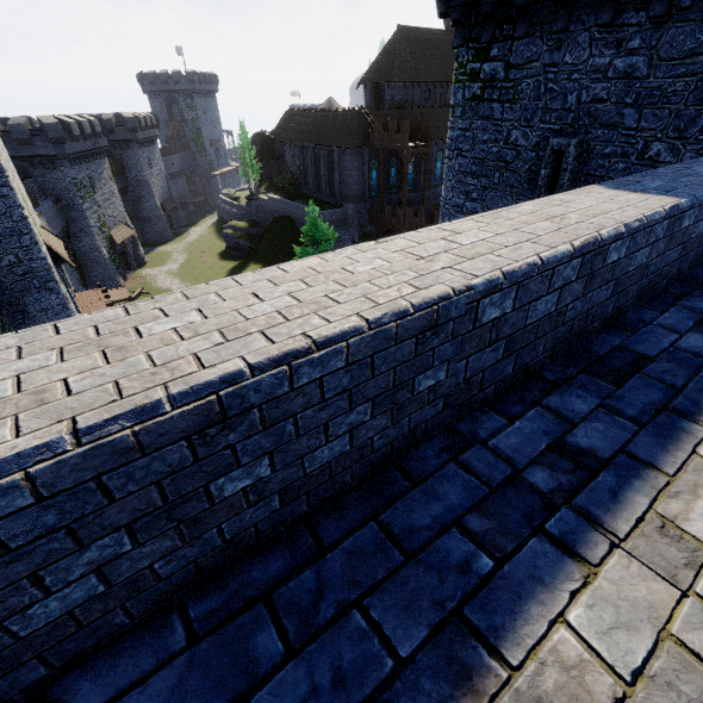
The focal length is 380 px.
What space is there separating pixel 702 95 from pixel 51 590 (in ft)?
37.9

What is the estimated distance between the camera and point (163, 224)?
202 ft

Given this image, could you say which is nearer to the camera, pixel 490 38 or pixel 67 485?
pixel 67 485

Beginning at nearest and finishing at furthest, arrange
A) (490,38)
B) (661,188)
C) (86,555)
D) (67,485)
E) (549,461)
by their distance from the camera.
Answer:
(67,485)
(86,555)
(549,461)
(661,188)
(490,38)

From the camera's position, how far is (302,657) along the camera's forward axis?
4.91ft

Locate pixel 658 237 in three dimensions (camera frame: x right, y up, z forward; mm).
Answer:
(2763, 1023, 3418)

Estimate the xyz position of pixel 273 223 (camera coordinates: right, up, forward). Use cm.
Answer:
(-1041, 1710, 5130)

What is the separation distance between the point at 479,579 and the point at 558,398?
1.55m

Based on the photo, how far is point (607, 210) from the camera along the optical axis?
3.26m

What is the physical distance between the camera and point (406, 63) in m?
45.5

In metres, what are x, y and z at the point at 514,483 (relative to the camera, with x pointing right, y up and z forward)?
(0.94, -0.76, 2.18)

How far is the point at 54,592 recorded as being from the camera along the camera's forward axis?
1303mm

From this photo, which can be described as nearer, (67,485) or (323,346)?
(67,485)

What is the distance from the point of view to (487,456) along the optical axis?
2.31m

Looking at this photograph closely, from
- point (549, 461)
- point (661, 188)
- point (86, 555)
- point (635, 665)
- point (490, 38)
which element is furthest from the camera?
point (490, 38)

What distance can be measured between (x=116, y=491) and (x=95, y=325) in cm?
83

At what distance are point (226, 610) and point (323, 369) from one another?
3.73 feet

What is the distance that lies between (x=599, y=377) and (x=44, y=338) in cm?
357

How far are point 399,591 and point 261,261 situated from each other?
5146 centimetres

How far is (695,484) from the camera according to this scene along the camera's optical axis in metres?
2.14

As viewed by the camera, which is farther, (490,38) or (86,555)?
(490,38)

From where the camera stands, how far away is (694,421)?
2527 millimetres

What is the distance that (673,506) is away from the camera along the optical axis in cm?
202
